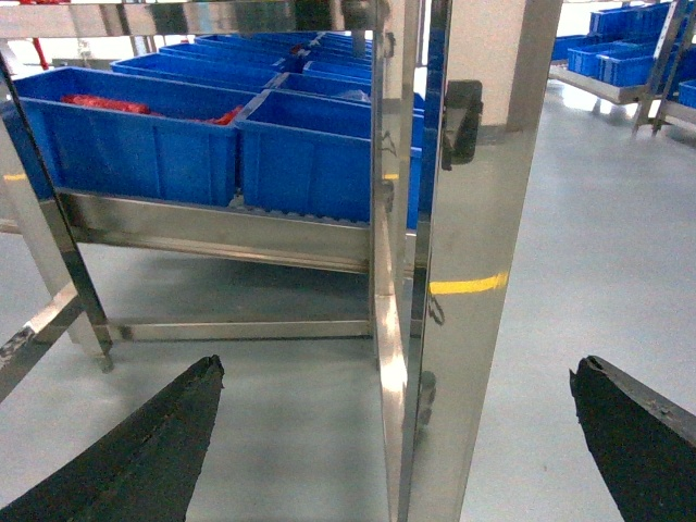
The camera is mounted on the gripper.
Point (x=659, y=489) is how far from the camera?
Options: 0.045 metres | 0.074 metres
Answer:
0.074 metres
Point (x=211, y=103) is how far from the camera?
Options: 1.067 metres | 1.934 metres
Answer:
1.067 metres
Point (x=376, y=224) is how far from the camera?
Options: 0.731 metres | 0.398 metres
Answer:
0.731 metres
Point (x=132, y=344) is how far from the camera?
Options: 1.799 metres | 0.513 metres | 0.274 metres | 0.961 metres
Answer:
0.961 metres
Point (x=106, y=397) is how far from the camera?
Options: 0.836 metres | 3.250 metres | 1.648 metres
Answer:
0.836 metres
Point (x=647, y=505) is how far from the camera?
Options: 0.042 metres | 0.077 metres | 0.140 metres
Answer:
0.077 metres
